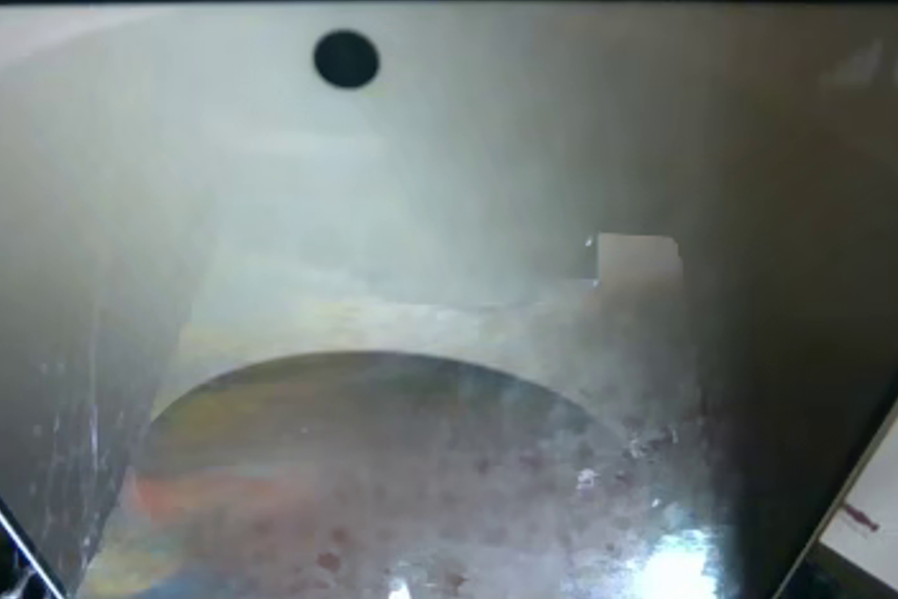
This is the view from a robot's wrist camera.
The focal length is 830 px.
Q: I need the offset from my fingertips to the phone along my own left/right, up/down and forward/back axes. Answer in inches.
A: 0.0 inches to the right / 1.9 inches up / 0.7 inches back
